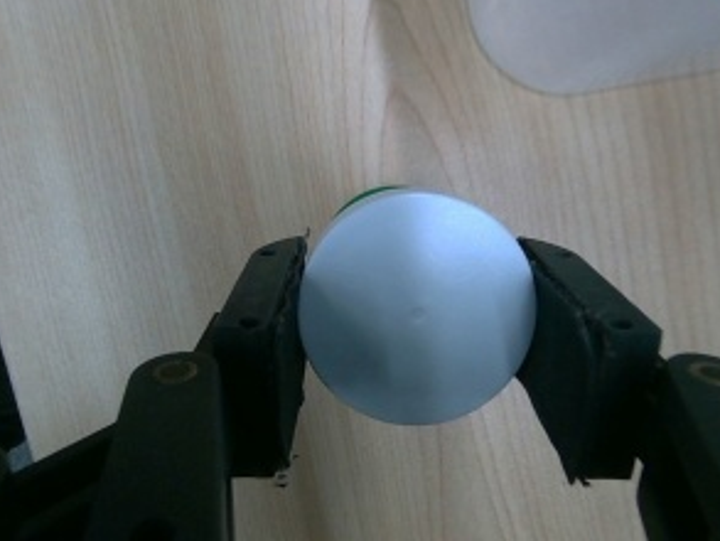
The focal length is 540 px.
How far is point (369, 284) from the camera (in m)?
0.09
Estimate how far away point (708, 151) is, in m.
0.16
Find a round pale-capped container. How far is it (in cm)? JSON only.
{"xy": [414, 308], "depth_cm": 8.7}
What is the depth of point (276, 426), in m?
0.07
